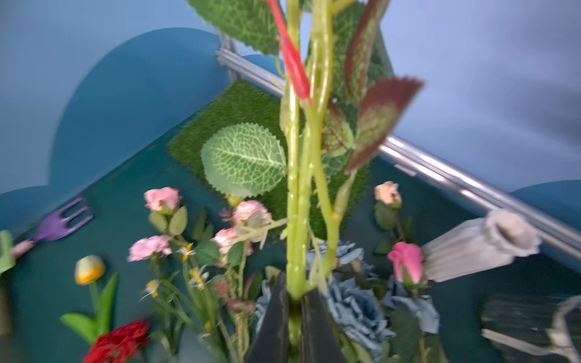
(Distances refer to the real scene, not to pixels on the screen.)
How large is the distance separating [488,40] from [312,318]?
395 mm

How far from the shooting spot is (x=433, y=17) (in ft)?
0.979

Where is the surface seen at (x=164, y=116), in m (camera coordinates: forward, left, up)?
(0.579, 0.357, 0.151)

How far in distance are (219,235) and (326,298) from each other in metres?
0.208

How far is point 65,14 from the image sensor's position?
35.8 cm

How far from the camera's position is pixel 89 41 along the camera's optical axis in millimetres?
397

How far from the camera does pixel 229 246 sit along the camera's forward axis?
1.175ft

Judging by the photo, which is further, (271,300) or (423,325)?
(423,325)

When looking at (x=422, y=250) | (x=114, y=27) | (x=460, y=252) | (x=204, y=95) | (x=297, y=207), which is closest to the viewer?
(x=297, y=207)

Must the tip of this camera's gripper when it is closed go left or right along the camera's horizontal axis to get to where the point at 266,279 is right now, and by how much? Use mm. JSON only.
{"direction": "left", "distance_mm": 43}

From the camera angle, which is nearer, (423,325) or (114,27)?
(423,325)

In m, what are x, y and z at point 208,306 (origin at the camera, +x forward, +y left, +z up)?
(0.337, 0.135, -0.206)

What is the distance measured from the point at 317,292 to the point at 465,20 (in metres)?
0.386

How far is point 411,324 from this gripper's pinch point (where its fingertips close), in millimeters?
280

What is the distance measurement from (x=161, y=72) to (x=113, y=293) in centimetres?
47.2

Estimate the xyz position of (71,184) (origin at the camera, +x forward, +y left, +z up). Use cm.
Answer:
(47.1, 50.8, -2.4)

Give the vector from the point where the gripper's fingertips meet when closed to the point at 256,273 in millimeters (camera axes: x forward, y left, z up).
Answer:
(282, 63, -122)

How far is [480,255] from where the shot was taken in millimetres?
253

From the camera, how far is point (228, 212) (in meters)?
0.446

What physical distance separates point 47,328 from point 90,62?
0.456m

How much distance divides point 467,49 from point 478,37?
0.017 metres

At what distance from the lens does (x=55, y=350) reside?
32.3cm

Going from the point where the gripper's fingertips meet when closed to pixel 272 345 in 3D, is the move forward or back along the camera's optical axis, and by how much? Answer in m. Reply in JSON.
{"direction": "back", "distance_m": 0.034}

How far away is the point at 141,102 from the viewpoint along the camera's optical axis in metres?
0.517

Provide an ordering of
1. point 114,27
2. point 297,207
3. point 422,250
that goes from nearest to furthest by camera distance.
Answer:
point 297,207 < point 422,250 < point 114,27

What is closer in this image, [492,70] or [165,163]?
[492,70]

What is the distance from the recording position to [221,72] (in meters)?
0.674
